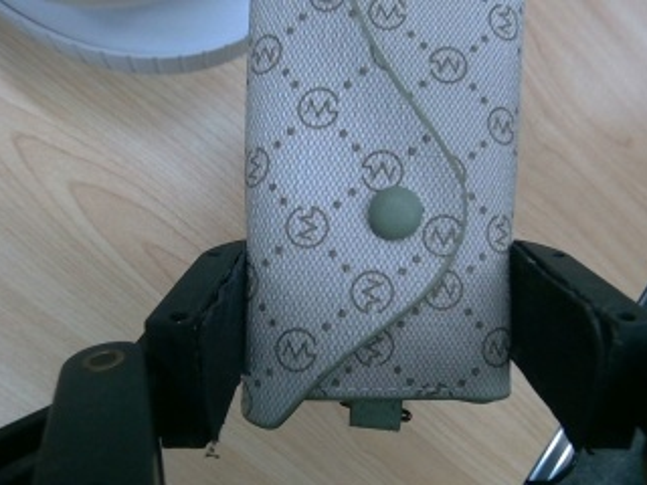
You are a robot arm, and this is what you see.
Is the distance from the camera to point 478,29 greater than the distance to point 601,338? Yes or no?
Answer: yes
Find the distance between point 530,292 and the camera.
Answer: 8.3 cm
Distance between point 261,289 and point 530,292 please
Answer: 5.3 cm
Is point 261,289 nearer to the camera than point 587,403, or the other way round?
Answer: point 587,403
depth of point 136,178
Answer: 19.4 cm
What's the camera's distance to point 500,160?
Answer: 8.7 cm
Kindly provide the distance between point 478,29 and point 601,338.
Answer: 6.2 cm
